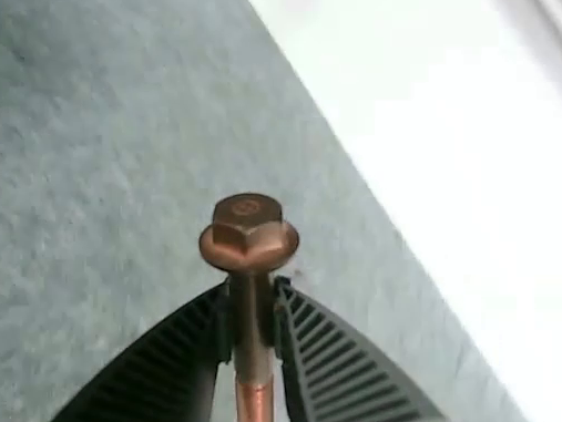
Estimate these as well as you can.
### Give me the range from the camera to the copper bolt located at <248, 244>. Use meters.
0.099

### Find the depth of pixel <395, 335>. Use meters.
0.480

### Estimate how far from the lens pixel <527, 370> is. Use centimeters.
53.0

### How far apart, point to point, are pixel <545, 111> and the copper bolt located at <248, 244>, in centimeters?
39.3

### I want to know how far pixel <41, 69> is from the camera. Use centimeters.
40.6

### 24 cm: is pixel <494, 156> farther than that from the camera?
yes

